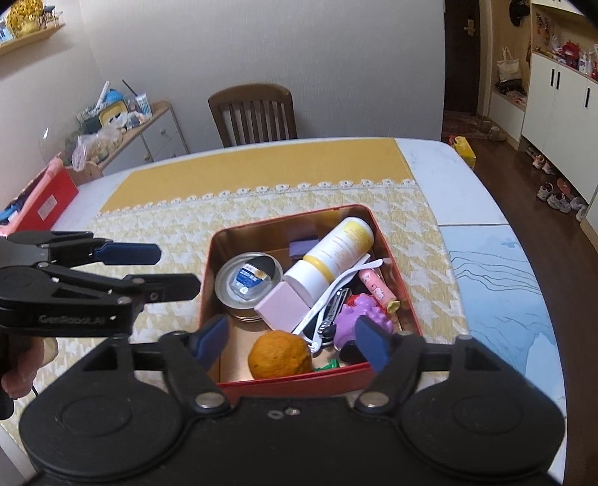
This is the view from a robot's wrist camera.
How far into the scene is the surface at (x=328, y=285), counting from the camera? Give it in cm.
27.1 cm

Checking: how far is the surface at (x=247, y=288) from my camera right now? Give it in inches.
10.8 in

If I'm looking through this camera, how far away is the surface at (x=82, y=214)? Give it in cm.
57.9 cm

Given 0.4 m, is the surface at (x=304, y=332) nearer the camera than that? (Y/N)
Y

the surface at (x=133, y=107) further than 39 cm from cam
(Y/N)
Y

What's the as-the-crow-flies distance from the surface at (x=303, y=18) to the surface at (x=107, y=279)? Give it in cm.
118.1 cm

